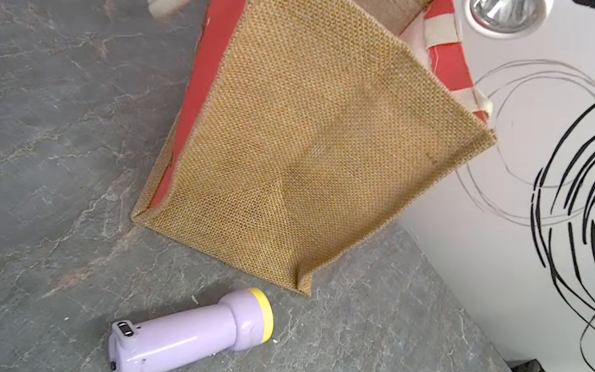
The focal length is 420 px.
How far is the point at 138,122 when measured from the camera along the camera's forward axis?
44.5 cm

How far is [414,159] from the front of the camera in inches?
12.26

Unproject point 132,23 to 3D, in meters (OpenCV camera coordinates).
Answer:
(-0.197, -0.179, 0.529)

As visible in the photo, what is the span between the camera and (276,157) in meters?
0.349

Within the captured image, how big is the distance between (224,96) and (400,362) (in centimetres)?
32.5

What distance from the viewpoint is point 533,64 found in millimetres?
508

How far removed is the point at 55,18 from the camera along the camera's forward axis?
0.467 meters

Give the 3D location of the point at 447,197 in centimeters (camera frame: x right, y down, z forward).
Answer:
(22.3, 1.8, 61.1)

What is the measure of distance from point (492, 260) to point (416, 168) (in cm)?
35.3

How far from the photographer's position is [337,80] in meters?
0.295

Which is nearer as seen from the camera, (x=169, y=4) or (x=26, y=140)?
(x=169, y=4)

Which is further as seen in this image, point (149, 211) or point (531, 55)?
point (531, 55)

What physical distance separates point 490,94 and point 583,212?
179mm

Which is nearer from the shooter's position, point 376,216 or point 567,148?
point 376,216

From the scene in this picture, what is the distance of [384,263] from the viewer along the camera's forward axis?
52.7 centimetres

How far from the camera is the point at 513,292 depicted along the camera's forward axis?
0.579 m

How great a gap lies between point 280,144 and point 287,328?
0.554ft

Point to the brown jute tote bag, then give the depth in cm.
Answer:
[319, 142], 33.5 cm
